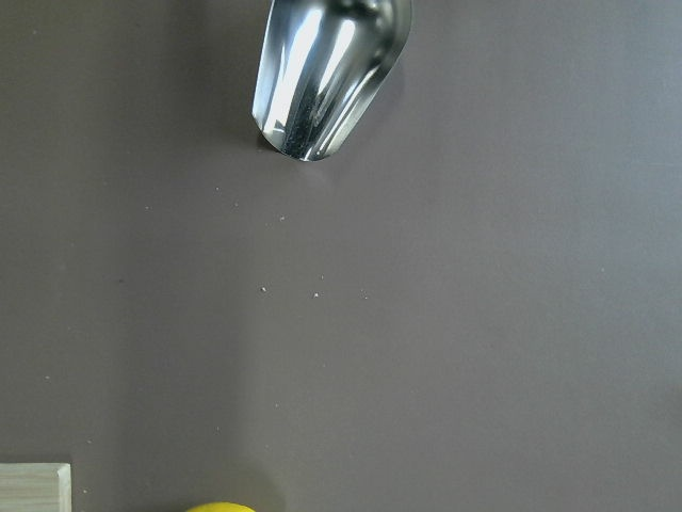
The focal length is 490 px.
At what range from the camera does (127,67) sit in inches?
14.60

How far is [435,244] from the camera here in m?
0.37

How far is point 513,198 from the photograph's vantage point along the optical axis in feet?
1.22

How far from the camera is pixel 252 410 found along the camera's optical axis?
0.37 meters

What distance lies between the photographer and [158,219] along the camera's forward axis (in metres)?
0.37

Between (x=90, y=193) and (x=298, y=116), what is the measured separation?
0.547ft

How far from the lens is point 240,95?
0.37 meters

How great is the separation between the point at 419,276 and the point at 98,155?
0.845 ft

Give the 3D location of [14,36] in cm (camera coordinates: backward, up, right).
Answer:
(-37.0, 16.4, -24.8)

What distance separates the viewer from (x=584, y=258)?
0.37 metres

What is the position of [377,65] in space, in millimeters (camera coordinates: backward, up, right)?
(-359, 138, 26)

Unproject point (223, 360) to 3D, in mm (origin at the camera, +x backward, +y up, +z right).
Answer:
(-367, -79, -89)

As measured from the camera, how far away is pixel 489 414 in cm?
36.9

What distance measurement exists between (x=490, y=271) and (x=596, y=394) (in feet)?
0.40

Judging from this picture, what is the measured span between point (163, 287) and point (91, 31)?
20.1cm

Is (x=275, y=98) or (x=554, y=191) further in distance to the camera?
(x=554, y=191)

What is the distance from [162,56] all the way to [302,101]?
0.12 meters

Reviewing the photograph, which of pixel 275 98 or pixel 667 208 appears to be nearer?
pixel 275 98

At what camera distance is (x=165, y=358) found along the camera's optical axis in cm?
36.7

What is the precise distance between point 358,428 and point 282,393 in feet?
0.20
